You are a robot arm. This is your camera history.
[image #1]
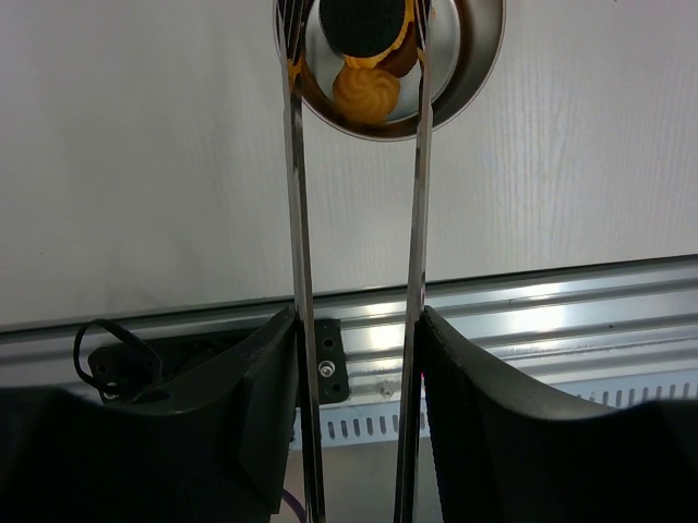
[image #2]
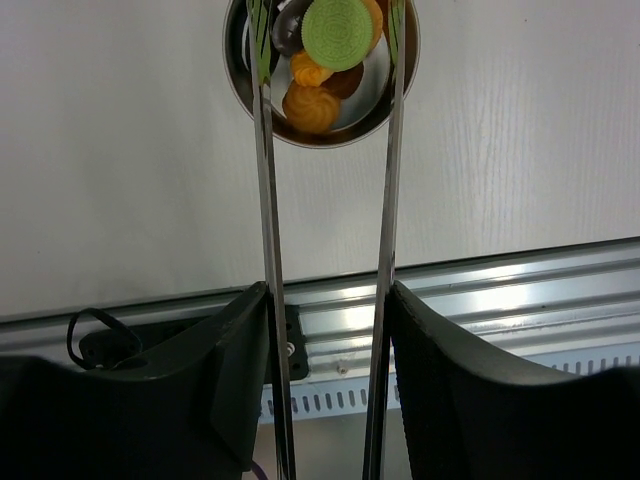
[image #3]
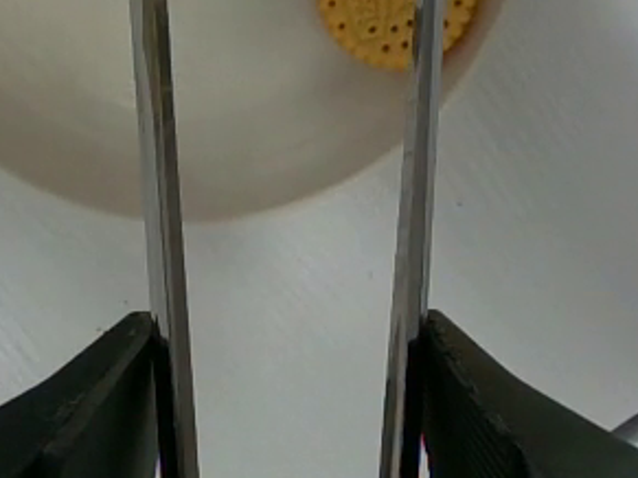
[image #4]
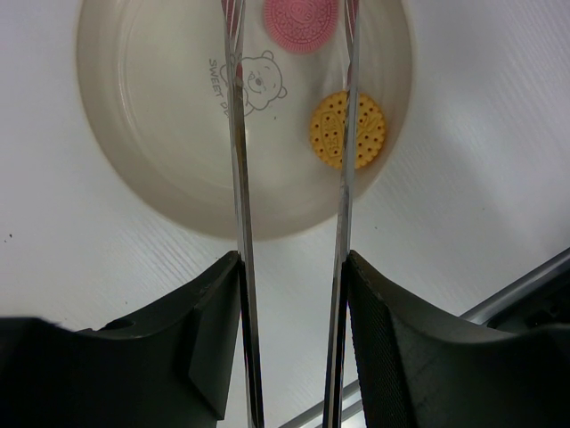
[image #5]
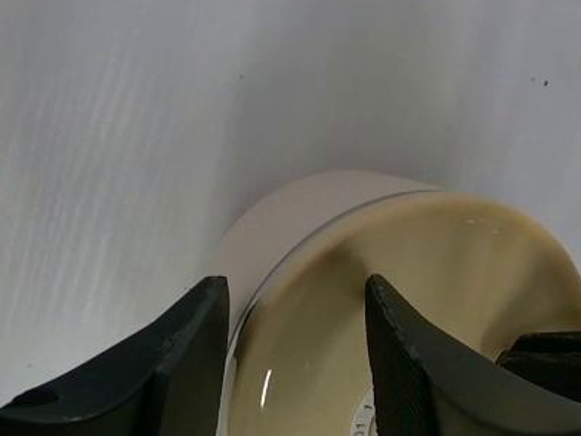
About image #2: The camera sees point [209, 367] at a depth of 8 cm.
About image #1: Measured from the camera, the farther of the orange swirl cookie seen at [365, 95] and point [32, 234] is point [32, 234].
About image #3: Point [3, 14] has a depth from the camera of 25 cm.
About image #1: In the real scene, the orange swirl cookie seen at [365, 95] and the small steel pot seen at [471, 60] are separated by 7 cm, point to point.
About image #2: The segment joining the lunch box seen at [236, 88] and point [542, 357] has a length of 34 cm.
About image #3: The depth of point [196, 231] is 28 cm.
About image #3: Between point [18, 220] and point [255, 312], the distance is 8 cm.
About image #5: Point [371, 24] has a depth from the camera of 20 cm.
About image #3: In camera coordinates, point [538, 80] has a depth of 28 cm.
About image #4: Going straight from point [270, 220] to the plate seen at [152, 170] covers 8 cm.
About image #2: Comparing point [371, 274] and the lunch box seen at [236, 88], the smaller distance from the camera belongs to the lunch box seen at [236, 88].
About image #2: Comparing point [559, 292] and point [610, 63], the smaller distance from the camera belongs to point [610, 63].
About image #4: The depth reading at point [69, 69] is 22 cm.
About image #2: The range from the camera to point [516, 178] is 31 cm.
